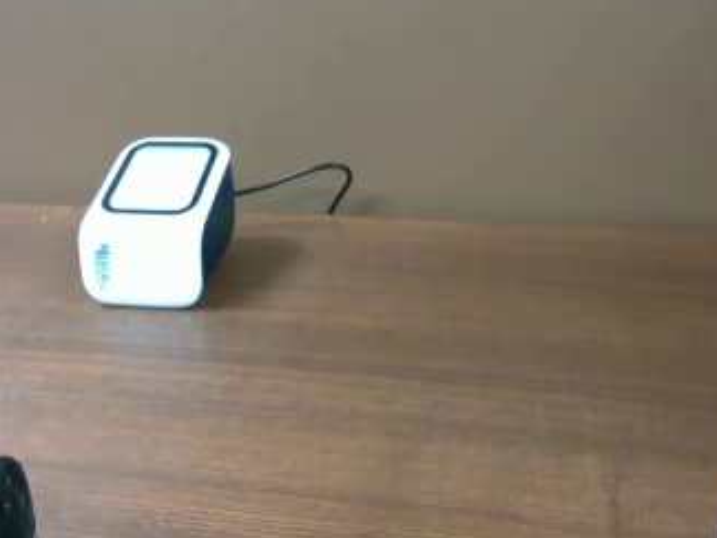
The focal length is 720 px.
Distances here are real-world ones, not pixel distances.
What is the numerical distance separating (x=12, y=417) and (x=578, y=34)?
0.484 m

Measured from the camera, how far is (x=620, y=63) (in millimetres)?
566

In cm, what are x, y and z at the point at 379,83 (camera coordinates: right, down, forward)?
(1.9, -15.9, 60.6)

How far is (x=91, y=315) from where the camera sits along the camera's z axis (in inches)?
20.10

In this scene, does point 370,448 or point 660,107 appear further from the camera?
point 660,107

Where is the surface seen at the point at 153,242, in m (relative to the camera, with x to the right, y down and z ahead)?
(-0.138, -0.019, 0.491)

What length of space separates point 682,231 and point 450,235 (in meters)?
0.198

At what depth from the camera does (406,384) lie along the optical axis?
430 millimetres

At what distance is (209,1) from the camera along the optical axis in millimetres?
597

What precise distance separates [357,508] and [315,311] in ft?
0.601

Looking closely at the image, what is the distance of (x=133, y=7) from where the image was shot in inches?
24.05

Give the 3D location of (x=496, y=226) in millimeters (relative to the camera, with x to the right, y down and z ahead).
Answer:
(121, -37, 620)

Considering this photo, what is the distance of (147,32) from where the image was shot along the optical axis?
61.8 centimetres

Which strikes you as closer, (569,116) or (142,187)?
(142,187)

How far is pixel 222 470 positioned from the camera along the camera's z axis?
372 mm

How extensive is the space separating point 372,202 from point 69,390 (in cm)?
31.9

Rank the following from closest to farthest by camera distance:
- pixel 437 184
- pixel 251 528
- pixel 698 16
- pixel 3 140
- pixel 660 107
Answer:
pixel 251 528
pixel 698 16
pixel 660 107
pixel 437 184
pixel 3 140

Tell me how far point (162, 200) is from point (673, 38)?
0.413m

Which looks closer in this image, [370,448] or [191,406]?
[370,448]

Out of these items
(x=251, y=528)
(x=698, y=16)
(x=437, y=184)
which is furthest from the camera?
(x=437, y=184)

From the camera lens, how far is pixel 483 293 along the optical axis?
0.520 m

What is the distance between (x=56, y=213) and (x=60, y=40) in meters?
0.158

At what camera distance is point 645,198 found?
2.018 feet
